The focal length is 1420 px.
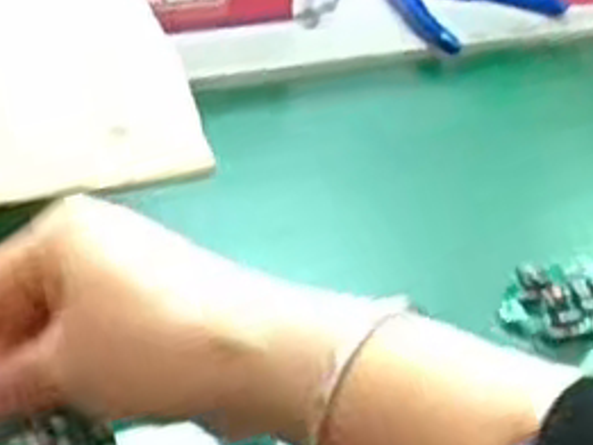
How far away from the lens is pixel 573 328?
0.568m

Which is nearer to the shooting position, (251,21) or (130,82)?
(130,82)

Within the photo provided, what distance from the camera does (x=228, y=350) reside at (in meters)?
0.377

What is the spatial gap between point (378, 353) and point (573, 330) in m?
0.229

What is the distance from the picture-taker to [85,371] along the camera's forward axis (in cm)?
40.7

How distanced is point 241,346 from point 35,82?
23.5 cm

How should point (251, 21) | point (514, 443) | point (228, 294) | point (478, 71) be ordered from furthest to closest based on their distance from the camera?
point (478, 71) > point (251, 21) > point (228, 294) > point (514, 443)

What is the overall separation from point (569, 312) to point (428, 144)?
40.6 centimetres

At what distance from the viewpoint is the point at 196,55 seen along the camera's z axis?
0.776 m

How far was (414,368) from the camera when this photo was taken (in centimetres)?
35.3

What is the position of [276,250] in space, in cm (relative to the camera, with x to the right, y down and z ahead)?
(-1.4, 2.0, 100.5)

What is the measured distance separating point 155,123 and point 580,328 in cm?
18.8

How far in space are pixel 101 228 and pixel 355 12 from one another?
1.333 feet

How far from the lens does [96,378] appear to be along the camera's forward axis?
1.328 feet

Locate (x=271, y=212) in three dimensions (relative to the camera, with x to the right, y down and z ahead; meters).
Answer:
(-0.017, -0.007, 0.994)

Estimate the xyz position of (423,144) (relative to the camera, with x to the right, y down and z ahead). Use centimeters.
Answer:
(8.6, -5.3, 96.5)

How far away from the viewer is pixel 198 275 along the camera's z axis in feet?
1.309

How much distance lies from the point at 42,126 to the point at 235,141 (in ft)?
1.317

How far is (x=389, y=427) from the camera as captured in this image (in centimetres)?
35.4

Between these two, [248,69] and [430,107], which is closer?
[248,69]

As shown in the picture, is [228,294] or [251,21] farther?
[251,21]

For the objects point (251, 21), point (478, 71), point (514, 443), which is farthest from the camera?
point (478, 71)

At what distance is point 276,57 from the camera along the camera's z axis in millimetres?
788
